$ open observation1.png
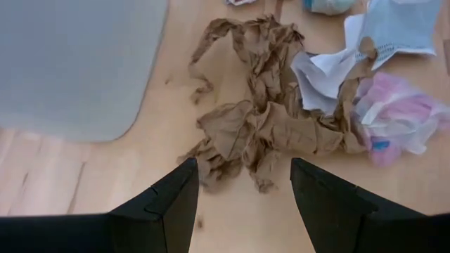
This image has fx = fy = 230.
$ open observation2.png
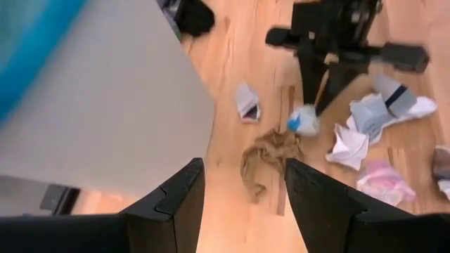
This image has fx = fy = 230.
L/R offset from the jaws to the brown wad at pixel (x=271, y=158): 5.1 centimeters to the right
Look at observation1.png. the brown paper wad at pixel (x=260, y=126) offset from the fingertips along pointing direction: 5.0 centimeters
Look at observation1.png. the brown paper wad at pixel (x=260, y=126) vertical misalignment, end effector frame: 0.4 centimeters up
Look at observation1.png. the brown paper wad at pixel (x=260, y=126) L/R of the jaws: Right
